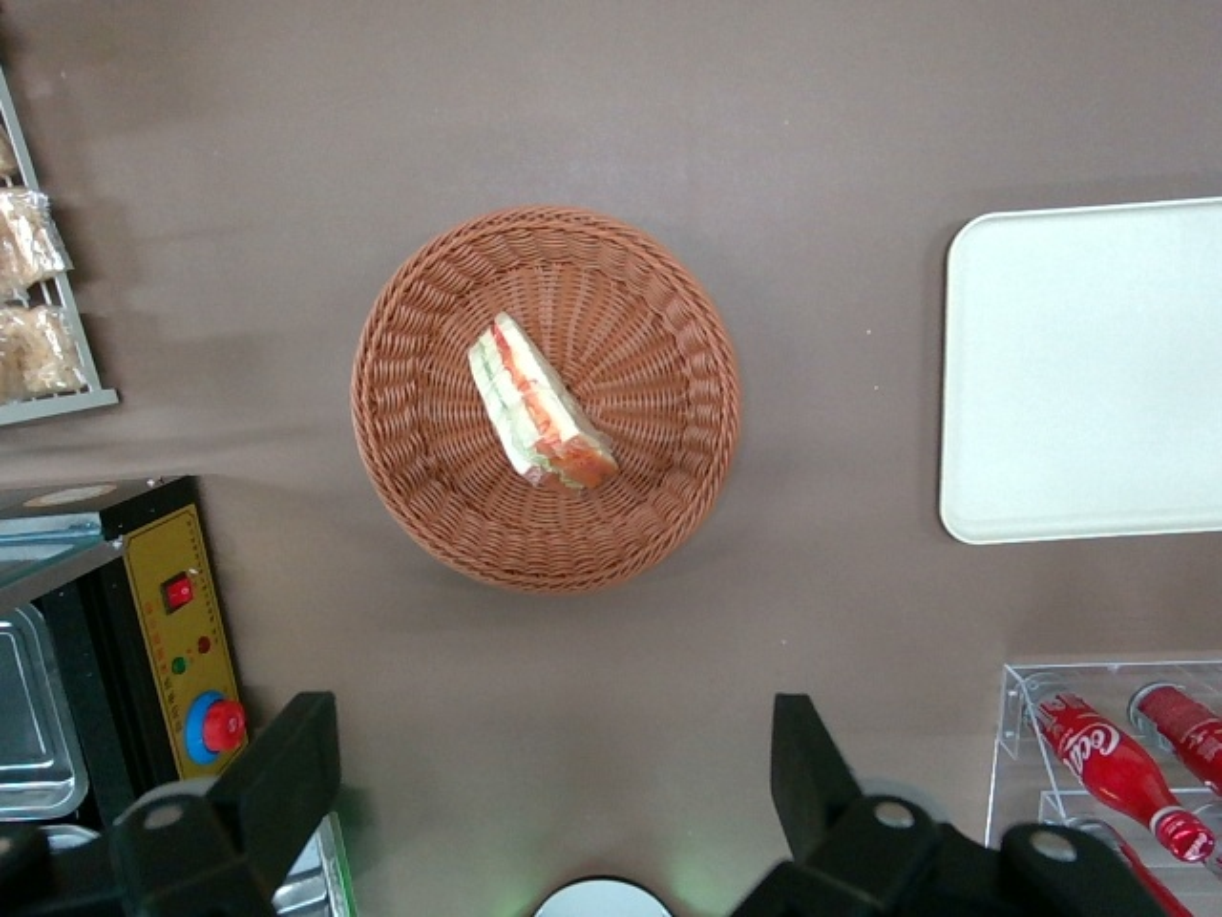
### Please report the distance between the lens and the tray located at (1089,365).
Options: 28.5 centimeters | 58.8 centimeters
58.8 centimeters

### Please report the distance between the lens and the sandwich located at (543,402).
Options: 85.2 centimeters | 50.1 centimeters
50.1 centimeters

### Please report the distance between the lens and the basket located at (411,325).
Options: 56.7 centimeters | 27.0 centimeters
56.7 centimeters

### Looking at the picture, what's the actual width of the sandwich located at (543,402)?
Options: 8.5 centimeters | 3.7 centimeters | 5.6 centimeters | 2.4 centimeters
5.6 centimeters

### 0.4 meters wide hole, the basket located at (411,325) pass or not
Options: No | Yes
Yes

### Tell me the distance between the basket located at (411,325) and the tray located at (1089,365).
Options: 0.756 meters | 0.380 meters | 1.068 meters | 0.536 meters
0.536 meters

